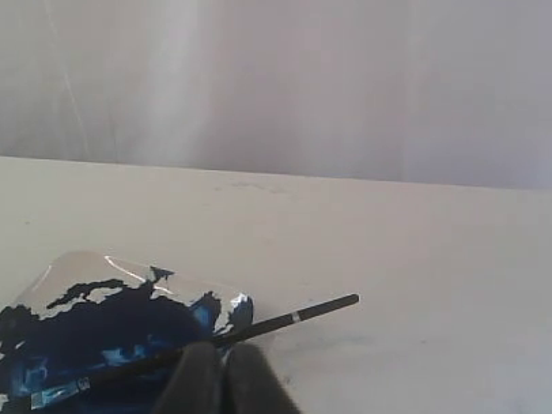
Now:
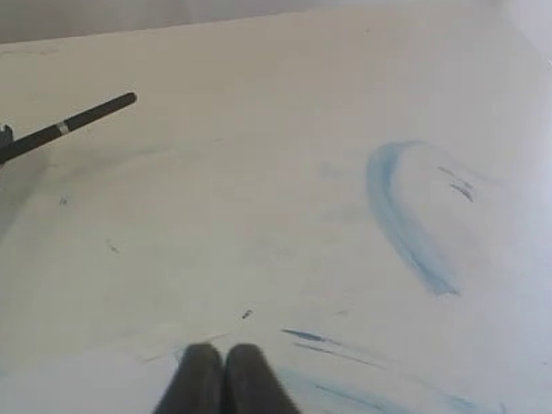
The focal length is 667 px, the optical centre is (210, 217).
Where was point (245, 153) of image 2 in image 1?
[446, 366]
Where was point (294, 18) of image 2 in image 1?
[508, 197]
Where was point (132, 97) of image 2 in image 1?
[355, 298]
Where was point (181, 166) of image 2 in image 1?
[388, 367]
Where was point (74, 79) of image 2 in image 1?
[299, 232]
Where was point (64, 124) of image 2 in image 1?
[297, 314]
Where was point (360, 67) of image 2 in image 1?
out of view
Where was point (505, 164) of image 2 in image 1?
out of view
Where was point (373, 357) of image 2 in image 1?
out of view
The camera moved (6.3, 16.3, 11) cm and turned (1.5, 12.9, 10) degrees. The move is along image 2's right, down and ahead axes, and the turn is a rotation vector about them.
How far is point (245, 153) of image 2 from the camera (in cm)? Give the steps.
Match in image 1: (446, 366)
Lens distortion: small
Corrected for the turn = (446, 366) rotated by (-1.5, -12.9, -10) degrees = (311, 347)
Shift in y = 347 − 153 = 194 px
Pixels from centre = 347 − 217 = 130 px
Depth = (focal length × move down − pixels from centre × move ahead) ÷ shift = (667 × 16.3 − 130 × 11) ÷ 194 = (10872.1 − 1430) ÷ 194 = 9442.1 ÷ 194 = 48.7 cm
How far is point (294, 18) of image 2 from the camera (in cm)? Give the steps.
Match in image 1: (508, 197)
Lens distortion: small
Corrected for the turn = (508, 197) rotated by (-1.5, -12.9, -10) degrees = (336, 180)
Shift in y = 180 − 18 = 162 px
Pixels from centre = 180 − 217 = -37 px
Depth = (focal length × move down − pixels from centre × move ahead) ÷ shift = (667 × 16.3 − (-37) × 11) ÷ 162 = (10872.1 − (-407)) ÷ 162 = 11279.1 ÷ 162 = 69.6 cm
